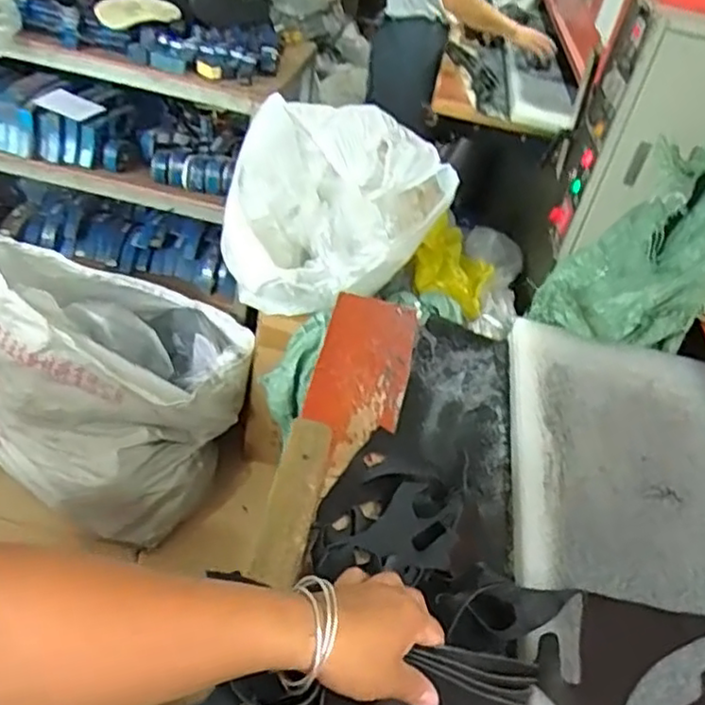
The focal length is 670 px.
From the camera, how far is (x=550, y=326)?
904mm

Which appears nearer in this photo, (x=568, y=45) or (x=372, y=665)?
(x=372, y=665)

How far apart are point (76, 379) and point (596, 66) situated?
1.403m

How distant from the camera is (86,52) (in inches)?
52.85

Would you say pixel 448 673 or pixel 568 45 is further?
pixel 568 45

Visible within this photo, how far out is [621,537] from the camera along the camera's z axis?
0.633m

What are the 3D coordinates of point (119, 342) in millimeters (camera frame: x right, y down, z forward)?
(-550, -22, 1618)

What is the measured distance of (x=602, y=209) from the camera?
1457 millimetres

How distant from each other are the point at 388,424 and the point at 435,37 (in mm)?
1856

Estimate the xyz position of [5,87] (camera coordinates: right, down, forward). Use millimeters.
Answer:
(-712, -543, 1436)

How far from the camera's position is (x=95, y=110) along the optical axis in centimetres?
153.5

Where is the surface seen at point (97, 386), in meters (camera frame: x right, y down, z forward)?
(-0.564, 0.076, 1.514)

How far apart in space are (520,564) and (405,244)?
100.5cm

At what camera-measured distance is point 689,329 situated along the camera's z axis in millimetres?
891

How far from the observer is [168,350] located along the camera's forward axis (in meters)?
1.718

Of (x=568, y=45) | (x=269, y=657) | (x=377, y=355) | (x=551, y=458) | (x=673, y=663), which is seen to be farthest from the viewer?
(x=568, y=45)

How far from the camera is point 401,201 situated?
4.940 ft

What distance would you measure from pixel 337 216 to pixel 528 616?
101.1 cm

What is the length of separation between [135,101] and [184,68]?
199 millimetres

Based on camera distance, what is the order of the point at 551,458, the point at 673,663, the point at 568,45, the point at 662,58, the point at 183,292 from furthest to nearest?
the point at 568,45 → the point at 183,292 → the point at 662,58 → the point at 551,458 → the point at 673,663

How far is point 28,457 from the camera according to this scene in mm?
1548

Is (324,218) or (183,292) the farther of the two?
(183,292)

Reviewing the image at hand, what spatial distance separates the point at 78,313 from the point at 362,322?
92.7 centimetres
